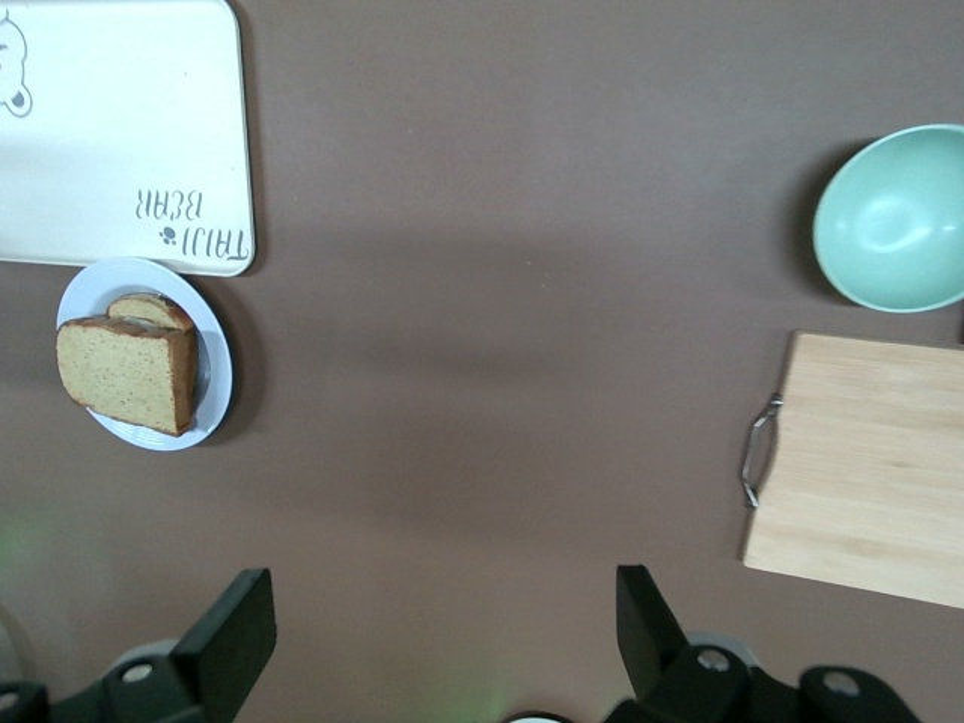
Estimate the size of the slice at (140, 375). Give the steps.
Actual span ≈ 14.6 cm
Edges: (58, 360), (193, 385)
Span in pixels = sqrt((193 - 58)^2 + (385 - 360)^2) = 137 px
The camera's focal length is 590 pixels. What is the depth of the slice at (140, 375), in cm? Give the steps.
Depth = focal length * actual span / span in pixels = 590 * 14.6 / 137 = 62.9 cm
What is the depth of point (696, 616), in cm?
60.1
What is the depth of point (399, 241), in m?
0.561
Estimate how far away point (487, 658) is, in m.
0.680
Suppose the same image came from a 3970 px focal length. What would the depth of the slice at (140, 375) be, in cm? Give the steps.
Depth = focal length * actual span / span in pixels = 3970 * 14.6 / 137 = 423.1 cm
